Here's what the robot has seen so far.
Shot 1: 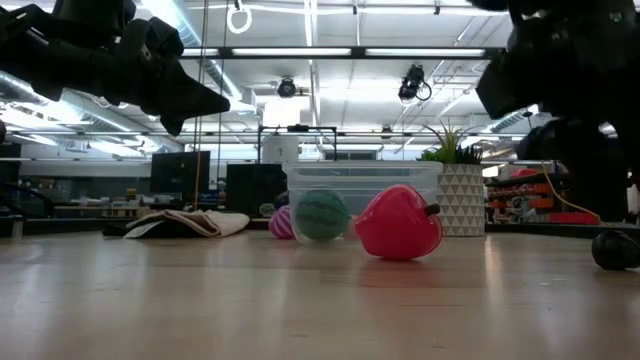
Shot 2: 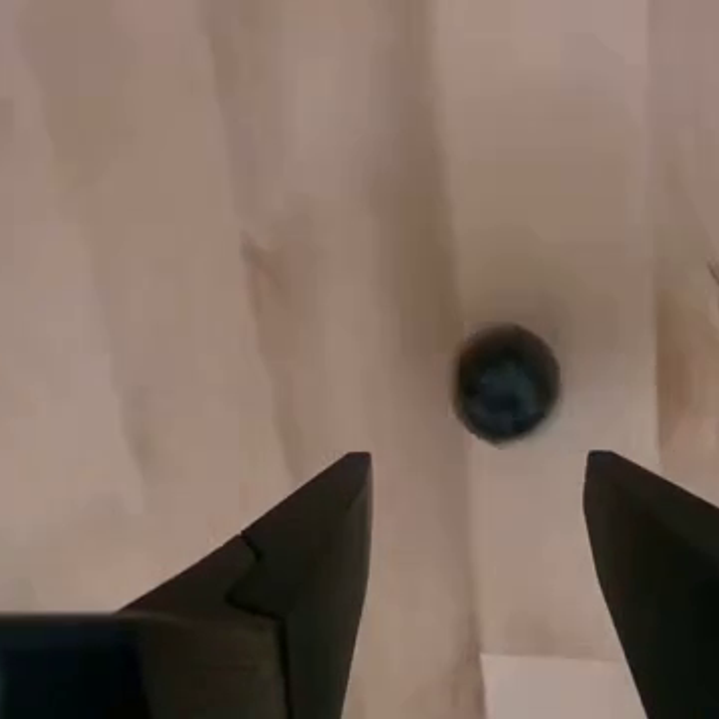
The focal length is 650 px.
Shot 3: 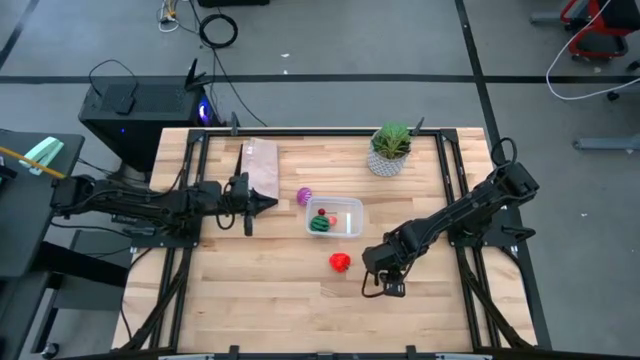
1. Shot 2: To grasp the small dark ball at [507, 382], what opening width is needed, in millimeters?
21
